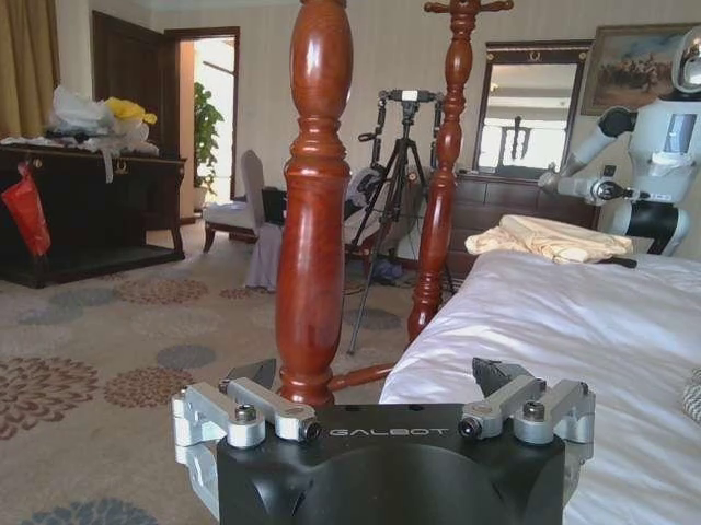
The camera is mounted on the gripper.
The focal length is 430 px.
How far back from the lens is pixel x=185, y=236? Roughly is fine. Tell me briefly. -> 4.4 m.
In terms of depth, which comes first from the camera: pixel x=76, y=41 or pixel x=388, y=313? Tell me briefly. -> Pixel x=388, y=313.
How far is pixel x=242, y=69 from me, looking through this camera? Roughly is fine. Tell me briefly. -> Somewhere near 4.2 m.
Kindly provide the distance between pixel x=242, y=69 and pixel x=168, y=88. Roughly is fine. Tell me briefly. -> Around 0.9 m.
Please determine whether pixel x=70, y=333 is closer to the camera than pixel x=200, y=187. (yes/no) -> Yes
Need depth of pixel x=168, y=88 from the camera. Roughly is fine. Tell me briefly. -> Looks like 4.5 m.
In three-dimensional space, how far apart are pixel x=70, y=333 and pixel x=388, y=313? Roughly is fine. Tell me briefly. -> Best guess: 1.6 m.
